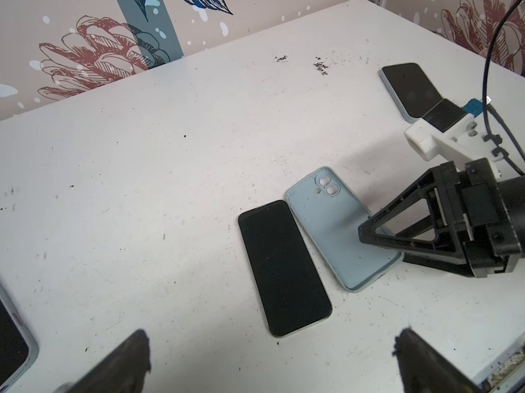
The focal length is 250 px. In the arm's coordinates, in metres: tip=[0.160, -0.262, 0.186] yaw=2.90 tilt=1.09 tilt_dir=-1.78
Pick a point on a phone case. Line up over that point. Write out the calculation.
Phone case: pixel (329, 210)
Spot straight below the gripper: (277, 370)
Gap right in the image ≈ 0.073 m
Gap up in the image ≈ 0.168 m
Image right, in the arm's axes = (cos(yaw), sin(yaw)) = (cos(2.90), sin(2.90)) = (-0.971, 0.239)
Image up, in the arm's axes = (-sin(yaw), cos(yaw)) = (-0.239, -0.971)
Move = gap right × image right + gap up × image up = 0.073 × (-0.971, 0.239) + 0.168 × (-0.239, -0.971) = (-0.111, -0.146) m
New position = tip + move = (0.160, -0.262) + (-0.111, -0.146) = (0.049, -0.408) m
Length of the move = √((-0.111)² + (-0.146)²) = 0.183 m
Lined up to begin with (within 0.02 m)? 0.183 ≥ 0.02, so no
